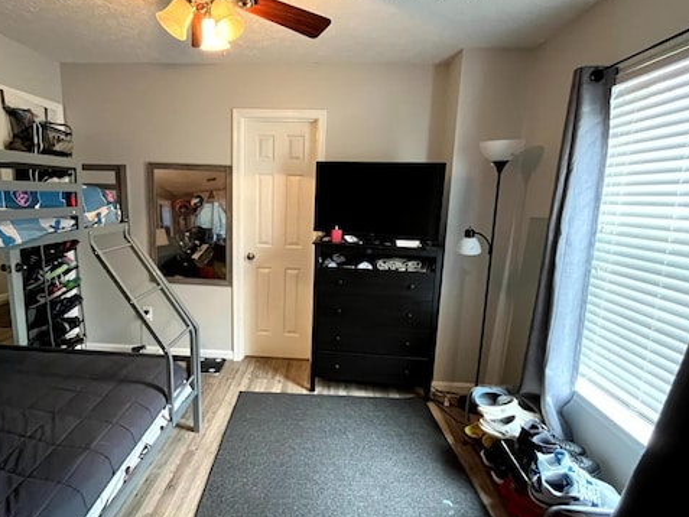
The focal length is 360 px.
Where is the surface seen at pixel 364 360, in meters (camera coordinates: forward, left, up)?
(2.67, -0.12, -0.73)

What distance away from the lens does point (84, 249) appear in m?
2.86

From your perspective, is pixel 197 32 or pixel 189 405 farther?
pixel 189 405

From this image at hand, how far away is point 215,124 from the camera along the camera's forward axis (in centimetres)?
275

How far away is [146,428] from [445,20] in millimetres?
2541

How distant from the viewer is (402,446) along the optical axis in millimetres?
2200

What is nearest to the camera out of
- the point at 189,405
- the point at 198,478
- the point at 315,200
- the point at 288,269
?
the point at 198,478

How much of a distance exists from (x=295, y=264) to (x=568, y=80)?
7.00 ft

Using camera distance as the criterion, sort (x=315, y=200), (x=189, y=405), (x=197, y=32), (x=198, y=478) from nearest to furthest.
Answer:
1. (x=197, y=32)
2. (x=198, y=478)
3. (x=189, y=405)
4. (x=315, y=200)

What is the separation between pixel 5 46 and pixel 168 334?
233cm

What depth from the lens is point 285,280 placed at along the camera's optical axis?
307 centimetres

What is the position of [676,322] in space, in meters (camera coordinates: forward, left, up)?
(1.48, -1.19, -0.23)

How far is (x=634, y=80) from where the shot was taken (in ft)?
5.65

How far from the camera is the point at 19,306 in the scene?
7.15 feet

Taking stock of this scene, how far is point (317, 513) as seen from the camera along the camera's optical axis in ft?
5.48

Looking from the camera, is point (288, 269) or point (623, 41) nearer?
point (623, 41)

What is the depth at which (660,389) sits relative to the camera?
1548mm

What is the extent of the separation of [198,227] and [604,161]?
2634mm

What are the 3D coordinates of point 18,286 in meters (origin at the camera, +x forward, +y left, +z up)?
(2.15, 2.14, -0.18)

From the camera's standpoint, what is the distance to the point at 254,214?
2954mm

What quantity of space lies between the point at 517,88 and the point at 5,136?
346 centimetres

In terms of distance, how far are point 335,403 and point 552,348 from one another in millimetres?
1391

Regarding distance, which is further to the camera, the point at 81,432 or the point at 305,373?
the point at 305,373
